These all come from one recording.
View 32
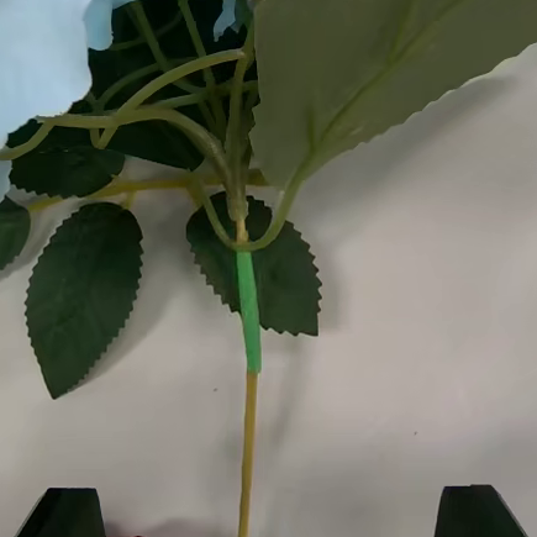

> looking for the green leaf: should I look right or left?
left
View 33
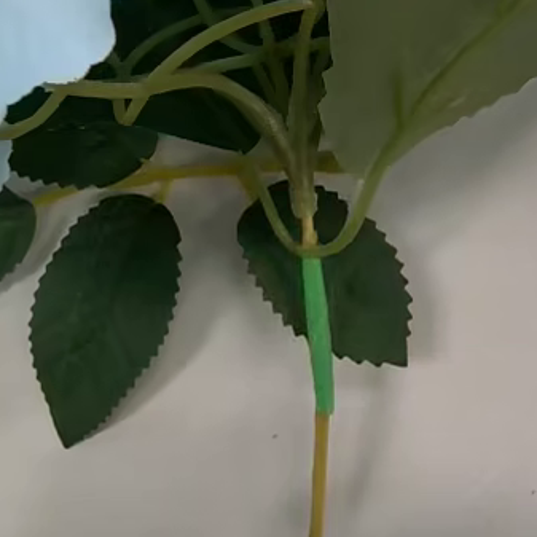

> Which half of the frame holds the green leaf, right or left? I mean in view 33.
left
